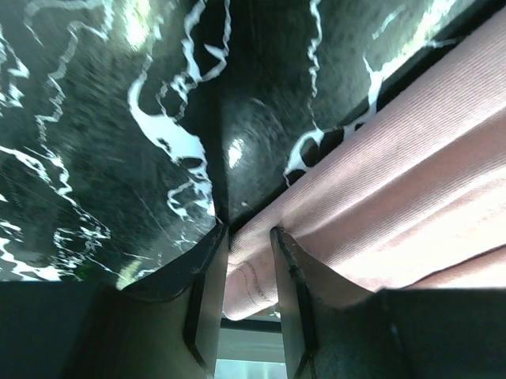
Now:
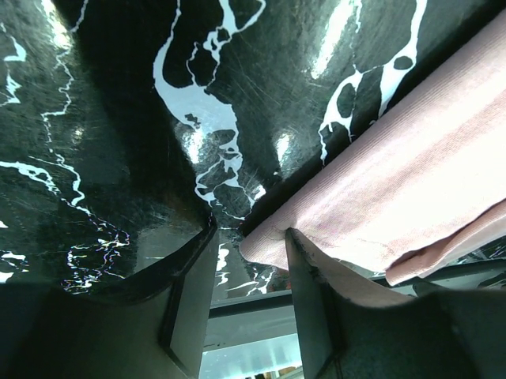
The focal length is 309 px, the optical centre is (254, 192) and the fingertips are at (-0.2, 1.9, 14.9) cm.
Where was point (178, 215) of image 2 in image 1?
[153, 222]
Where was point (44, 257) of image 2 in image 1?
[35, 232]
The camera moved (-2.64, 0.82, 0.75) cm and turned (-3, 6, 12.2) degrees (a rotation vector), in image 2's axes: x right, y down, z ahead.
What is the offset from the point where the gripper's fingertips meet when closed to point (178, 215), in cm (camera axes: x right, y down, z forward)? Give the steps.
Same point in image 1: (153, 222)
Lens distortion: small
With the camera's turn undone = (153, 222) rotated by (3, -6, -12.2) degrees = (124, 232)
Parallax in x = 124 - 178 = -54 px
Pixels from centre = 124 - 254 = -130 px
Depth = (focal length * move right - pixels from centre * move ahead) / parallax = (309 * (-2.64) - (-130) * 0.75) / (-54) = (-815.76 - (-97.5)) / (-54) = -718.26 / (-54) = 13.3 cm
Right of the camera = (x - centre x) * depth / focal length = (178 - 254) * 13.3 / 309 = -3.3 cm
Down from the camera = (y - centre y) * depth / focal length = (215 - 192) * 13.3 / 309 = 1.0 cm
From the fingertips = (right, down, depth) - fingertips = (-3.3, 1.0, 13.3) - (-0.2, 1.9, 14.9) = (-3.1, -0.9, -1.6) cm
Would closing now pinch that exact spot? maybe
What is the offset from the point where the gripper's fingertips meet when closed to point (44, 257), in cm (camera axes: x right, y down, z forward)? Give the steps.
Same point in image 1: (35, 232)
Lens distortion: small
With the camera's turn undone = (35, 232) rotated by (3, -6, -12.2) degrees = (-2, 271)
Parallax in x = -2 - 44 = -46 px
Pixels from centre = -2 - 254 = -256 px
Depth = (focal length * move right - pixels from centre * move ahead) / parallax = (309 * (-2.64) - (-256) * 0.75) / (-46) = (-815.76 - (-192)) / (-46) = -623.76 / (-46) = 13.6 cm
Right of the camera = (x - centre x) * depth / focal length = (44 - 254) * 13.6 / 309 = -9.2 cm
Down from the camera = (y - centre y) * depth / focal length = (257 - 192) * 13.6 / 309 = 2.9 cm
From the fingertips = (right, down, depth) - fingertips = (-9.2, 2.9, 13.6) - (-0.2, 1.9, 14.9) = (-9.0, 1.0, -1.3) cm
Would closing now pinch that exact spot? no
